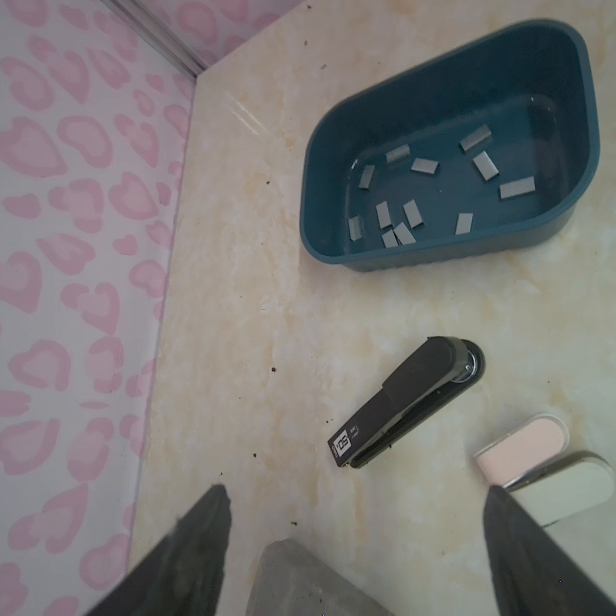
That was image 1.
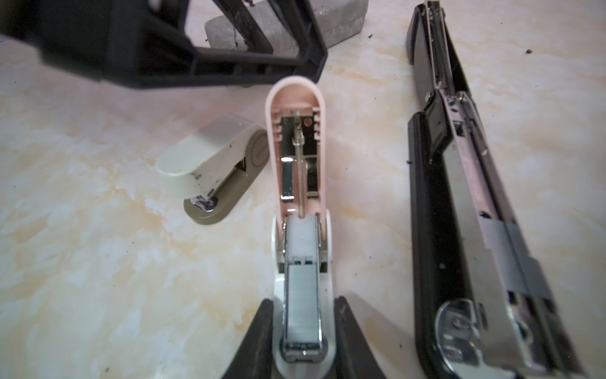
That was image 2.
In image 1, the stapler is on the right.
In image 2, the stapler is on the left.
